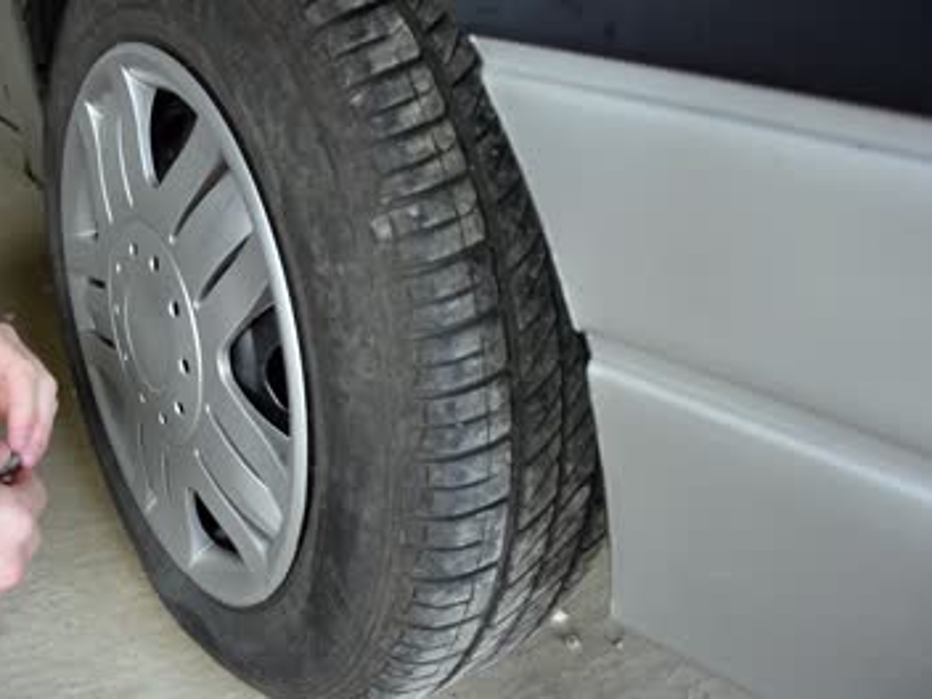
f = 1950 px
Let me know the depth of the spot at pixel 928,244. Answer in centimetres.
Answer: 88.5 centimetres
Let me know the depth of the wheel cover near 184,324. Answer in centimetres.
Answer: 127.8 centimetres
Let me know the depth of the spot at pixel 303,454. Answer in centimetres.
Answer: 119.5 centimetres
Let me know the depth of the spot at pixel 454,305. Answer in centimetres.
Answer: 108.8 centimetres
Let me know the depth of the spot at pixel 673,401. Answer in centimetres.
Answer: 102.1 centimetres
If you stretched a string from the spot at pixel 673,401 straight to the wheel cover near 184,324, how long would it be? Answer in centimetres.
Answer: 37.7 centimetres
